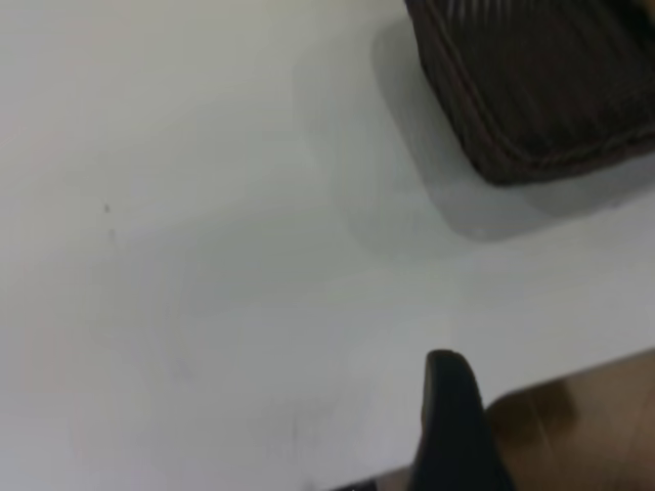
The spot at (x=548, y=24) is 0.016 meters above the work surface.
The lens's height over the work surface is 0.422 meters.
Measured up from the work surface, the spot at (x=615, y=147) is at 0.099 meters.
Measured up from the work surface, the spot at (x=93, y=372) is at 0.000 meters.
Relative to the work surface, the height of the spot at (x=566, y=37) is 0.016 meters.
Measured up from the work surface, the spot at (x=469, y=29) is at 0.017 meters.
